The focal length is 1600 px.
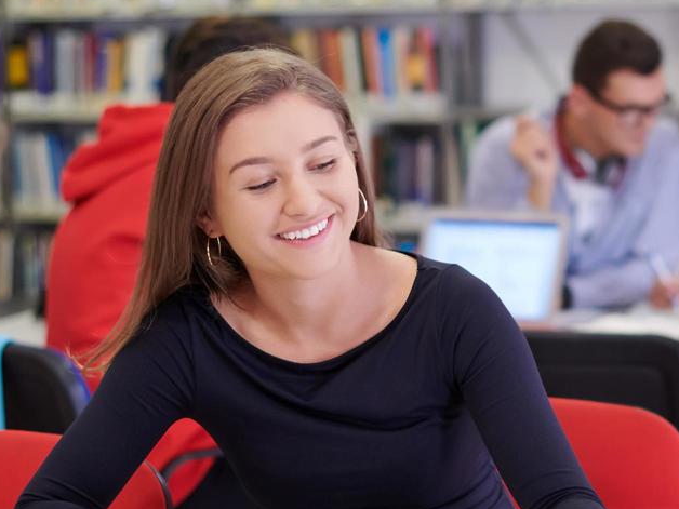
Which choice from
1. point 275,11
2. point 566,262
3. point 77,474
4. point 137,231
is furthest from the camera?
point 275,11

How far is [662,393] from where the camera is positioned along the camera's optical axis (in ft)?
9.45

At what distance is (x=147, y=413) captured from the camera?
6.07ft

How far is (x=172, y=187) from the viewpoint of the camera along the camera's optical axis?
1.89m

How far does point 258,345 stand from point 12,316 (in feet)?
7.68

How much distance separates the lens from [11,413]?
8.74ft

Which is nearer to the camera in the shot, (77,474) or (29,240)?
(77,474)

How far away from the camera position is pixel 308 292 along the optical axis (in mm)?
1911

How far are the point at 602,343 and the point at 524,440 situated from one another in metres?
1.17

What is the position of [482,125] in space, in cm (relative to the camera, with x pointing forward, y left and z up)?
(577, -51, 46)

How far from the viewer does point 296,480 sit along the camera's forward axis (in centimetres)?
188

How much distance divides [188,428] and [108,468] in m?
0.82

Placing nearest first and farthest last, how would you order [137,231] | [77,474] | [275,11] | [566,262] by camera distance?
[77,474], [137,231], [566,262], [275,11]

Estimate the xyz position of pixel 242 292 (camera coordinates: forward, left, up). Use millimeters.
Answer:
(1978, 118, -47)

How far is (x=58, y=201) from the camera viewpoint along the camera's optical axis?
6.24m

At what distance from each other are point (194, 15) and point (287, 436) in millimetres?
4436

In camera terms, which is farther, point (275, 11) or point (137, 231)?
point (275, 11)

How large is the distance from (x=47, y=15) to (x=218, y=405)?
4.64m

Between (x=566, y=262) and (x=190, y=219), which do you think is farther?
(x=566, y=262)

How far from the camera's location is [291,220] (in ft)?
5.94

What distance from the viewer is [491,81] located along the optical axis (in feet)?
19.5

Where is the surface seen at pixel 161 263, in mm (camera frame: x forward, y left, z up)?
(1907, 209, -11)

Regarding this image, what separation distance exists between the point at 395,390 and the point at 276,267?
0.66 ft
